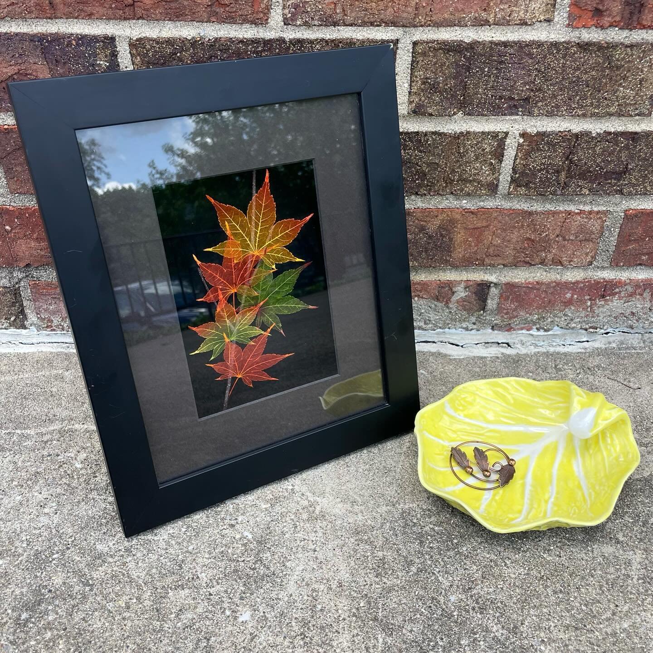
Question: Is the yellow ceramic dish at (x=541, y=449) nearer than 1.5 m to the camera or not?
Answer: Yep

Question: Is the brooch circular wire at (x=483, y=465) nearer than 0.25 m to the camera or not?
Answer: Nope

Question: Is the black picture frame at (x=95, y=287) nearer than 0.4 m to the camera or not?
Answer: Nope

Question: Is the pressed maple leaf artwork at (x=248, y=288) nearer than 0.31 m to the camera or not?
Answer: Nope

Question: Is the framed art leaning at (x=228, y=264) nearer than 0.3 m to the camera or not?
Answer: Nope

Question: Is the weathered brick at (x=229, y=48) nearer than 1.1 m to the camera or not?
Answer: Yep

